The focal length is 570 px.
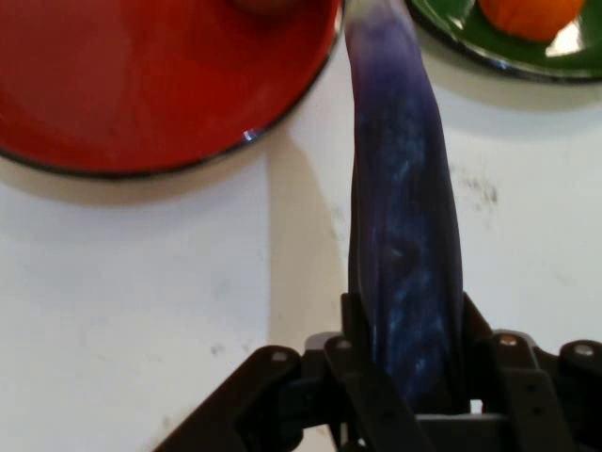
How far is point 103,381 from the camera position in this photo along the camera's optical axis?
0.288 m

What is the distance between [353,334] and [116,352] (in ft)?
0.614

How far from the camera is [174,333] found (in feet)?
0.975

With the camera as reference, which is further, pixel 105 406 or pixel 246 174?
pixel 246 174

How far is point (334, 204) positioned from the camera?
1.056 ft

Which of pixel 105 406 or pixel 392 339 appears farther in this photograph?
pixel 105 406

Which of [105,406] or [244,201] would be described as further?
[244,201]

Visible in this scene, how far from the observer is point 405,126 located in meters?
0.164

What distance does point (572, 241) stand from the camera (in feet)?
1.067

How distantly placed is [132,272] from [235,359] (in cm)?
7.2

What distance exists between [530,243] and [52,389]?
0.871 feet

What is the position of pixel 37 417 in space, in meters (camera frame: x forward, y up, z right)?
(0.282, -0.094, -0.130)

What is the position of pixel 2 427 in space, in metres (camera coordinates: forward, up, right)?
(0.280, -0.099, -0.146)

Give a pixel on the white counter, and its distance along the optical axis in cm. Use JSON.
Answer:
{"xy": [142, 301], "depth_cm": 30.1}

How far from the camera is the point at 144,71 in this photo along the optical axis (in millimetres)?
336

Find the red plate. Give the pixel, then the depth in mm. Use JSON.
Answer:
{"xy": [142, 84], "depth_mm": 334}

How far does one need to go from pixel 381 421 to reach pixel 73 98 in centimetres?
29.1

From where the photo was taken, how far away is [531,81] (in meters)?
0.353

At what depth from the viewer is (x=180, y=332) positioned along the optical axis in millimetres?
298
